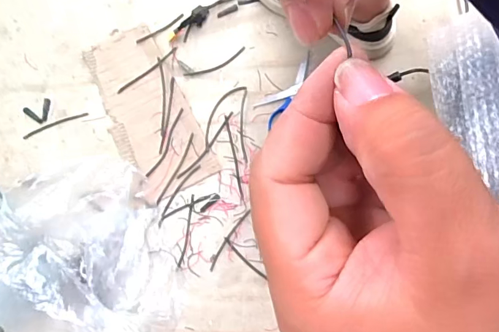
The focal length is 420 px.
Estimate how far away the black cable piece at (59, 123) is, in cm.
71.3
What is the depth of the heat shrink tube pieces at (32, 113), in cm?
71.9
